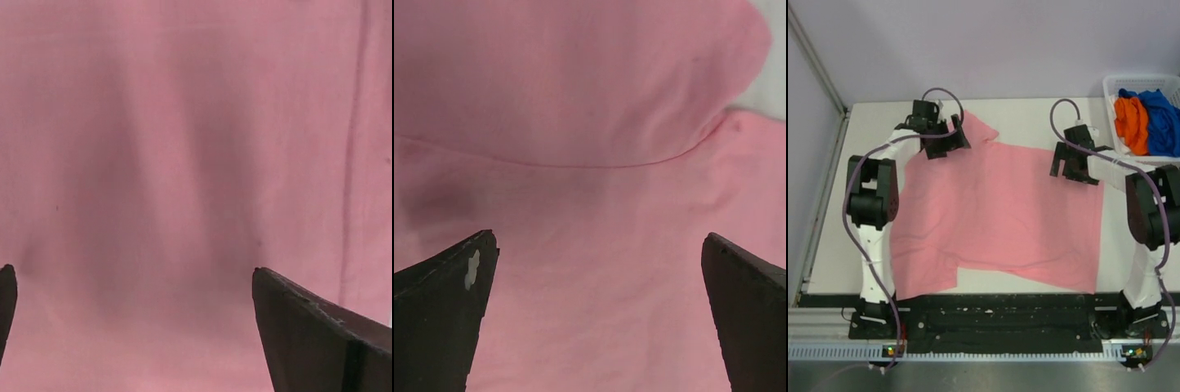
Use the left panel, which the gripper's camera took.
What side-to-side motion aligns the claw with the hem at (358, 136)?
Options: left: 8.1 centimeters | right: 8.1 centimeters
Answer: right: 8.1 centimeters
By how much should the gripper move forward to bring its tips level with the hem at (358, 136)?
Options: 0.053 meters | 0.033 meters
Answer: 0.033 meters
